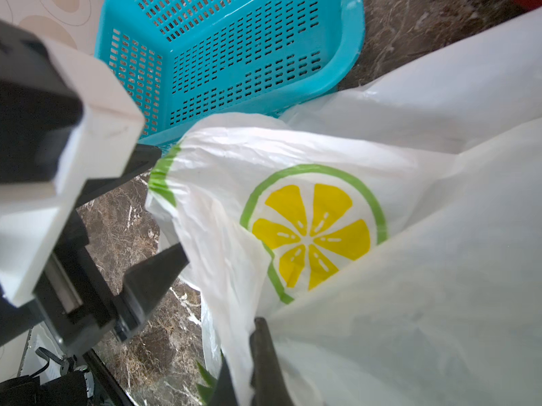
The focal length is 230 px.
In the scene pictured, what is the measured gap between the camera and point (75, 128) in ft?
0.17

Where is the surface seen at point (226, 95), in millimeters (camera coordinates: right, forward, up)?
(-66, 322, 145)

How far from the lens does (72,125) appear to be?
2.04 inches

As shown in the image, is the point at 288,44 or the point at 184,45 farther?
the point at 184,45

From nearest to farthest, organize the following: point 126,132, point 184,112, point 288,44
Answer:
point 126,132 → point 288,44 → point 184,112

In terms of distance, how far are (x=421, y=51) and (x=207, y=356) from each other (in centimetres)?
36.7

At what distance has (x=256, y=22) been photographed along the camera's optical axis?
31.8cm

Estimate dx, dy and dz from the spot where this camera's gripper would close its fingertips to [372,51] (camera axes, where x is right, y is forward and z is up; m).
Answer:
(0.112, 0.149, 0.196)

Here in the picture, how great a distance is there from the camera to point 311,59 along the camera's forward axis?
0.887 feet

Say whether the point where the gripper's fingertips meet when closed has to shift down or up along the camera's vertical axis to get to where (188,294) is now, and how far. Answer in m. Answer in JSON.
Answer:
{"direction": "down", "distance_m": 0.070}

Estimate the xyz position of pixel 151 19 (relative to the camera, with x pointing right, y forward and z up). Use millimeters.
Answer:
(-196, 353, 281)

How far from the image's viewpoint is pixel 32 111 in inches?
1.76

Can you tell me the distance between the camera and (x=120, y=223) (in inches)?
15.91

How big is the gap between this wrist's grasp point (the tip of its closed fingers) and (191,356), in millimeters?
262

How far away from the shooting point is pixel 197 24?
359mm

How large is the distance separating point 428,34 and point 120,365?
0.58m

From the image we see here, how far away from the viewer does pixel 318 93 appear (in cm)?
15.2

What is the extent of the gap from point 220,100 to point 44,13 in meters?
0.48

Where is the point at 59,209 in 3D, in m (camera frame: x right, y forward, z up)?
(-0.067, 0.065, -0.002)

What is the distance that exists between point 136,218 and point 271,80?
1.016 ft

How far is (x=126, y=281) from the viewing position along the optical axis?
10.1 cm

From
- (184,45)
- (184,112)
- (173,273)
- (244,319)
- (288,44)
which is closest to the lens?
(244,319)

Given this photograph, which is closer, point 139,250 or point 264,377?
point 264,377

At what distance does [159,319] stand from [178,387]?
0.09 meters

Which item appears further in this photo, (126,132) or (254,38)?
(254,38)

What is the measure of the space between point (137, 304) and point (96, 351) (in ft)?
1.44

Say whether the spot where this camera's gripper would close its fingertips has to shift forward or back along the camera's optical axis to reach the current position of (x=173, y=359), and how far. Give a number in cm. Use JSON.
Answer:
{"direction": "forward", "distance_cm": 21.1}
